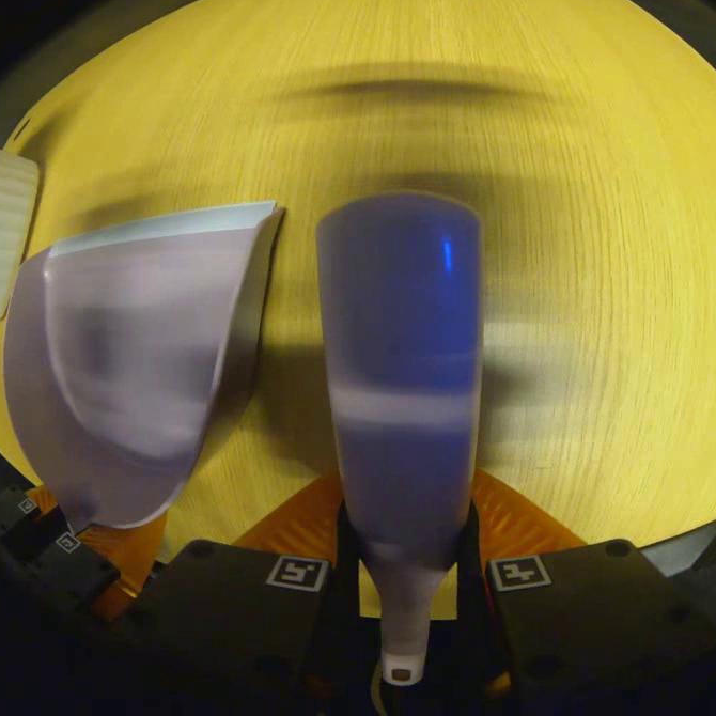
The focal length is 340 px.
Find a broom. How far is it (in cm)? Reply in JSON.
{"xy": [400, 374], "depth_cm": 7.2}
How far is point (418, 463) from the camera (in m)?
0.078
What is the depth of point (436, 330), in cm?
7.1
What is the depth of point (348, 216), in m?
0.068
